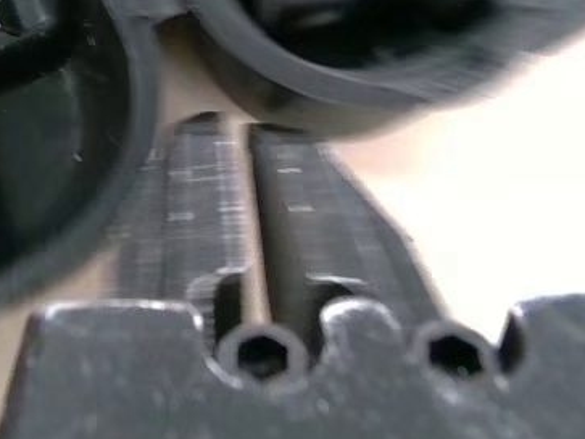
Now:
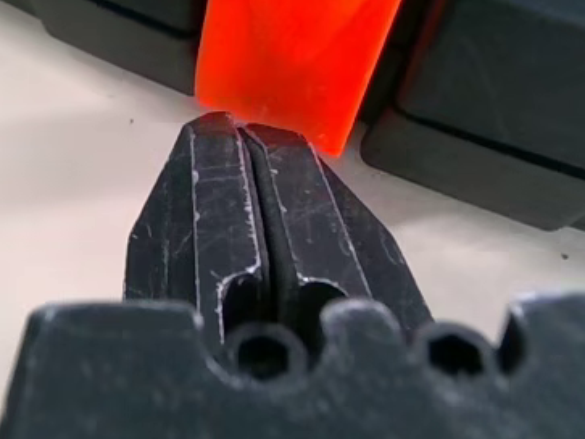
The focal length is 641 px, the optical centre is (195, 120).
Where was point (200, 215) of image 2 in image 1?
on the gripper
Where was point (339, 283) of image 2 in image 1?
on the gripper
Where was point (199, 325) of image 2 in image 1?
on the gripper
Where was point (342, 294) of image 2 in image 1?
on the gripper
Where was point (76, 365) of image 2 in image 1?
on the gripper
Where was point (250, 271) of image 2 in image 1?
on the gripper
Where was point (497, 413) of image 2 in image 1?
on the gripper
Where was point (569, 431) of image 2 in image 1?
on the gripper
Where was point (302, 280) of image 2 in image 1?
on the gripper
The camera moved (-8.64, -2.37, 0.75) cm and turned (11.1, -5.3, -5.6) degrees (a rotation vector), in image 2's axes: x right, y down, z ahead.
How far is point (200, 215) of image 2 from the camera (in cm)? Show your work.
Match in image 1: it moves with the camera, so can't triangulate
Depth ≈ 6.9 cm
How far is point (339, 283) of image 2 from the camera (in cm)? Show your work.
Match in image 1: it moves with the camera, so can't triangulate
Depth ≈ 6.1 cm
